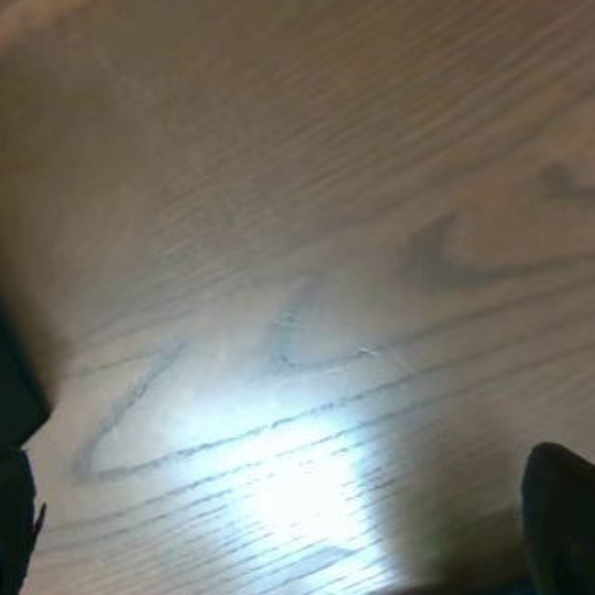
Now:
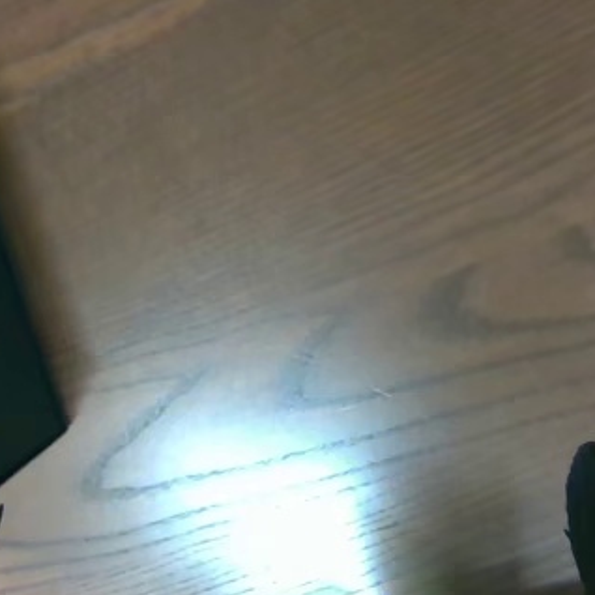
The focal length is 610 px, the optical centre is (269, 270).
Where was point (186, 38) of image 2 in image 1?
out of view
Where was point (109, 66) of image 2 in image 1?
[50, 32]
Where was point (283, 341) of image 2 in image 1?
[262, 308]
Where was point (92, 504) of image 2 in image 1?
[85, 488]
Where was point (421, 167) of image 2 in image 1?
[391, 114]
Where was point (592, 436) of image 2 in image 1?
[584, 378]
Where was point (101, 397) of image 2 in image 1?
[82, 381]
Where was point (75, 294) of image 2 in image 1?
[42, 278]
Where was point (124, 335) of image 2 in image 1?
[98, 316]
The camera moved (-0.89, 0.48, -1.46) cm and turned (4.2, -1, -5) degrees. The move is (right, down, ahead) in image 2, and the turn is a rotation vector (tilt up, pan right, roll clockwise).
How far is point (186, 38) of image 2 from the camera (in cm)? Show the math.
Same point in image 1: out of view, so can't triangulate
Depth ≈ 33.2 cm
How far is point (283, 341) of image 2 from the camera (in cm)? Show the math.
Same point in image 1: (262, 308)
Lens distortion: small
Without the rotation = (262, 308) rotated by (-4.2, 1, 5) degrees = (267, 353)
Parallax in x = 267 − 283 = -16 px
Pixels from centre = 267 − 269 = -2 px
Depth = (focal length × move right − pixels from centre × move ahead) ÷ parallax = (610 × (-0.89) − (-2) × (-1.46)) ÷ (-16) = (-542.9 − 2.92) ÷ (-16) = -545.82 ÷ (-16) = 34.1 cm
